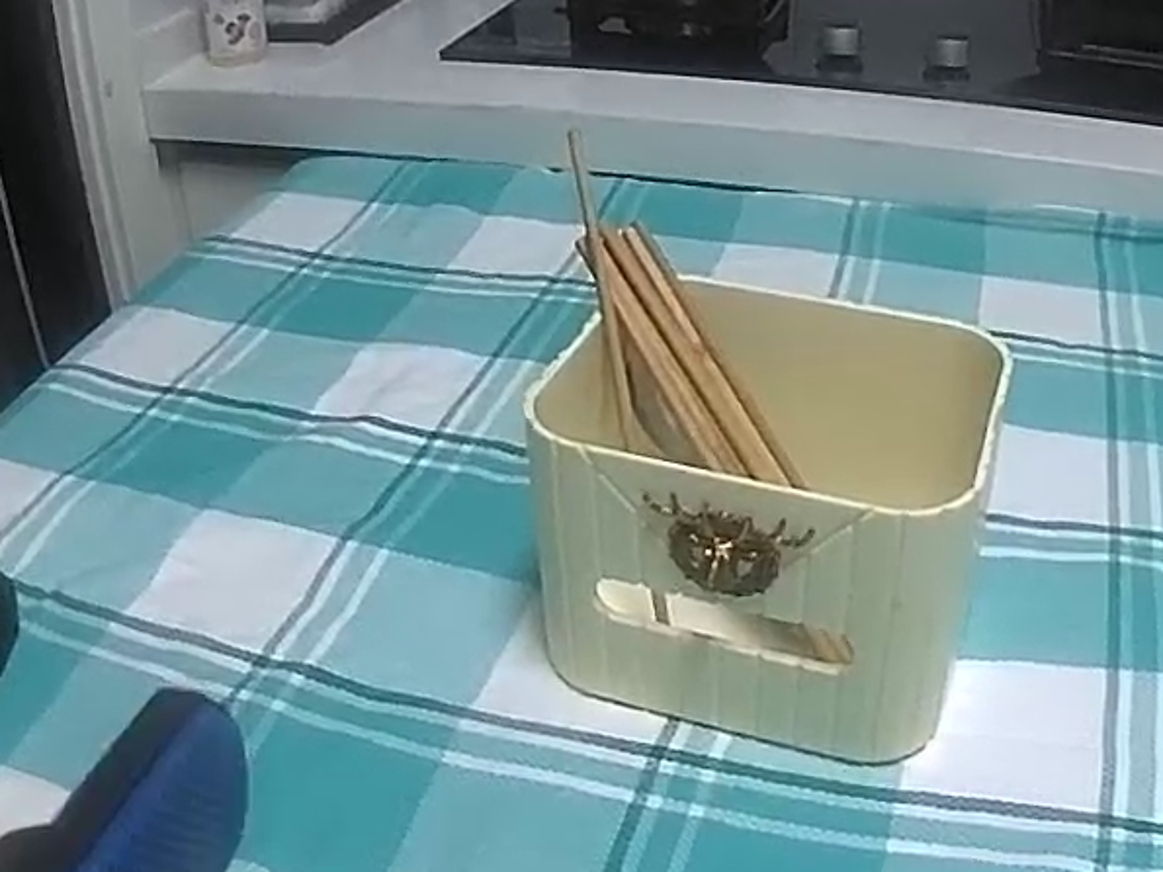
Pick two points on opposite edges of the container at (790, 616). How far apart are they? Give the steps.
Physical size ≈ 15.4 cm
Edges: (530, 471), (975, 555)
Apparent size = √((975 − 530)² + (555 − 471)²) = 453 px
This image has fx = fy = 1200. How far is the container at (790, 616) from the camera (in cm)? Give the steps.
Distance from the camera = focal length × physical size / apparent size = 1200 × 15.4 / 453 = 40.8 cm
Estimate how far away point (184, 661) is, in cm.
45.7
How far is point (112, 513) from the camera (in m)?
0.54
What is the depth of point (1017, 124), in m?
0.85
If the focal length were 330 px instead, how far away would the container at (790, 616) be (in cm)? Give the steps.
Distance from the camera = focal length × physical size / apparent size = 330 × 15.4 / 453 = 11.2 cm
